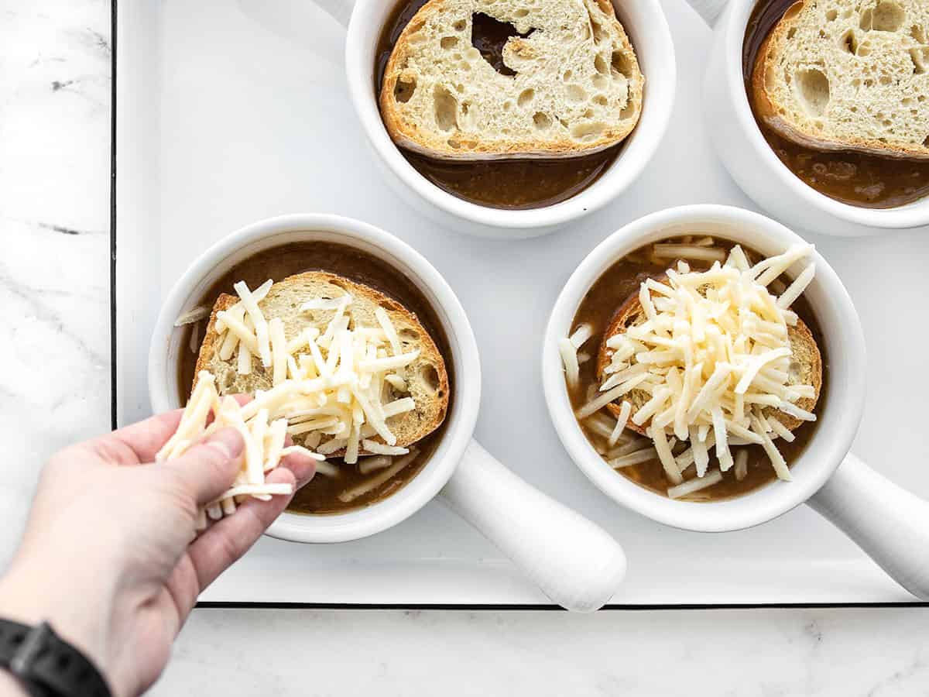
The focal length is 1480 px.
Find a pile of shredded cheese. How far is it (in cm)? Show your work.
Position in the image: (702, 366)
Opposite edges: (630, 465), (795, 245)
Apparent size = sqrt((795 - 630)^2 + (465 - 245)^2) = 275 px
Actual size ≈ 10.3 cm
Distance from the camera = focal length * actual size / apparent size = 1480 * 10.3 / 275 = 55.4 cm
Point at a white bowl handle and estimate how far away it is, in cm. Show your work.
Position in the image: (538, 533)
Opposite edges: (456, 468), (614, 593)
Apparent size = sqrt((614 - 456)^2 + (593 - 468)^2) = 201 px
Actual size ≈ 7.6 cm
Distance from the camera = focal length * actual size / apparent size = 1480 * 7.6 / 201 = 56.0 cm
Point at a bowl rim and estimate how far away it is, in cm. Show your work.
Position in the image: (451, 327)
Opposite edges: (226, 235), (443, 483)
Apparent size = sqrt((443 - 226)^2 + (483 - 235)^2) = 330 px
Actual size ≈ 12.4 cm
Distance from the camera = focal length * actual size / apparent size = 1480 * 12.4 / 330 = 55.6 cm
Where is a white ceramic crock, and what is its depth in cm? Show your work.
Position in the image: (454, 460)
Opposite edges: (212, 248), (609, 598)
Apparent size = sqrt((609 - 212)^2 + (598 - 248)^2) = 529 px
Actual size ≈ 20.0 cm
Distance from the camera = focal length * actual size / apparent size = 1480 * 20.0 / 529 = 56.0 cm
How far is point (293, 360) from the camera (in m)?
0.531
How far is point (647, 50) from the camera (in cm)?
59.2
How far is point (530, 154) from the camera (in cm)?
58.9
